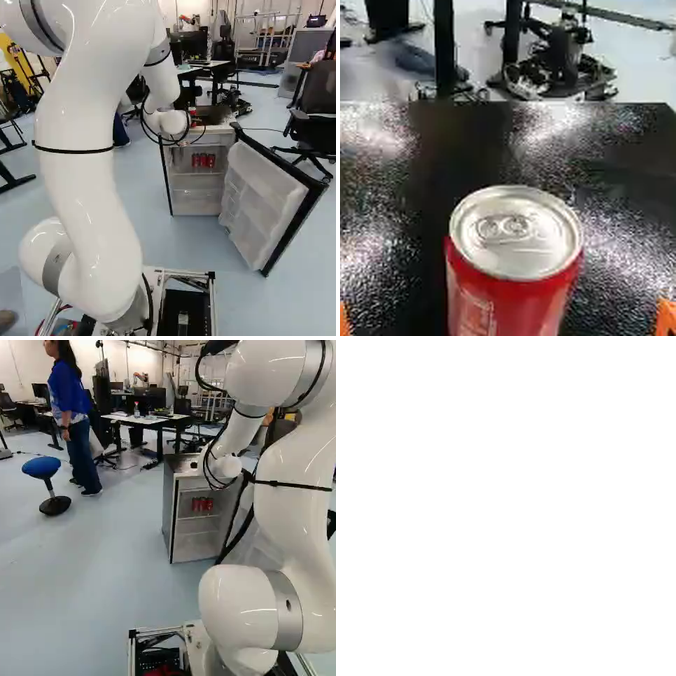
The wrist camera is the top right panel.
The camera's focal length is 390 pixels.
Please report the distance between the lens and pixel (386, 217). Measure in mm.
301 mm
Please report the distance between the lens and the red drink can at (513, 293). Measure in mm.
140 mm
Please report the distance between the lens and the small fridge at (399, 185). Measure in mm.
338 mm
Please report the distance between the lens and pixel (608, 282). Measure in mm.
267 mm
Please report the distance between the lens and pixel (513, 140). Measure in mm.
416 mm
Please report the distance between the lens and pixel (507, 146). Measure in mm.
407 mm
